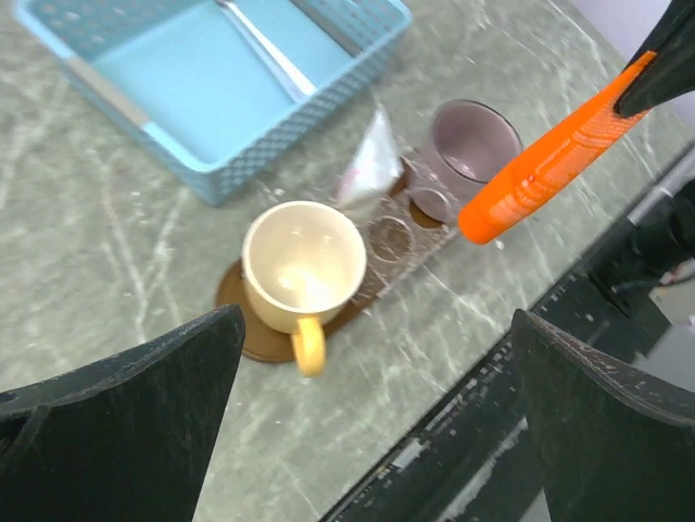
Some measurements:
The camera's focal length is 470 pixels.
[request] Going by the image alone, is the yellow mug on the right or the left of the orange toothpaste tube?
[reply] left
[request] vertically in the picture, does the orange toothpaste tube go down or up to reach the yellow mug?
[reply] down
[request] Compared with the yellow mug, is the orange toothpaste tube closer to the camera or farther from it?
[reply] closer
